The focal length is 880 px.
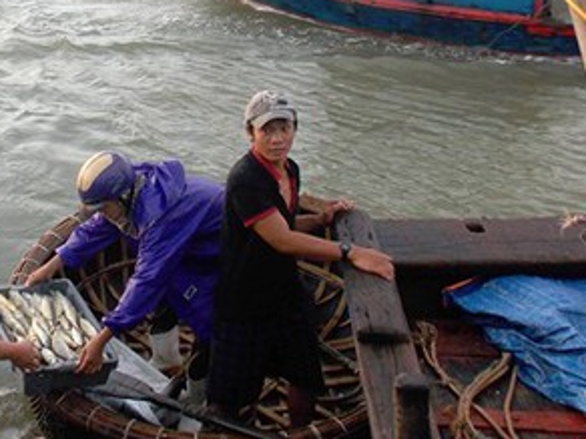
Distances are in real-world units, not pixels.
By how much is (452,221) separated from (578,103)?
7.56 m

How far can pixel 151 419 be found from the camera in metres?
4.70

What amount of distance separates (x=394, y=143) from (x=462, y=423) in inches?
276

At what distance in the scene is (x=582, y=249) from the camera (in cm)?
475

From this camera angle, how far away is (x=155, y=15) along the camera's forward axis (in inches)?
573

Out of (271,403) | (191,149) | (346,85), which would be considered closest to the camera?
(271,403)

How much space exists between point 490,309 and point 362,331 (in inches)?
34.9

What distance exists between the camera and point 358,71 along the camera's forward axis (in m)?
12.5

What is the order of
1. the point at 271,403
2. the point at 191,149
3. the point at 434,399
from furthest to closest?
the point at 191,149
the point at 271,403
the point at 434,399

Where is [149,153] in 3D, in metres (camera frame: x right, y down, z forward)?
(-1.60, -0.74, 9.70)

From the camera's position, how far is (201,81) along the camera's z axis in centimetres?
1194

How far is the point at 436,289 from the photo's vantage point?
4741 mm

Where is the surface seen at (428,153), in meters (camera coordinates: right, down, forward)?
(1.50, -0.75, 10.27)

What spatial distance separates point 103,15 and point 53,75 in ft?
9.56

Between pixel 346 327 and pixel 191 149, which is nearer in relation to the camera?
pixel 346 327

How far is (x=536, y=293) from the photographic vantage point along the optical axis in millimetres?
4493

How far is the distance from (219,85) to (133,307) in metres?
7.89

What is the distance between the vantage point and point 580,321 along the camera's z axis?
4328 millimetres

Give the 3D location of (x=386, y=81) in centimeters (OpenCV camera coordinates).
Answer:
(124, -188, 1226)

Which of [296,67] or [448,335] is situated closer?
[448,335]

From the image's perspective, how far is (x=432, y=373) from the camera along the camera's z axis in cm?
418

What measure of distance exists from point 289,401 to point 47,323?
55.3 inches

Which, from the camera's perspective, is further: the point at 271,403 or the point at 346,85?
the point at 346,85
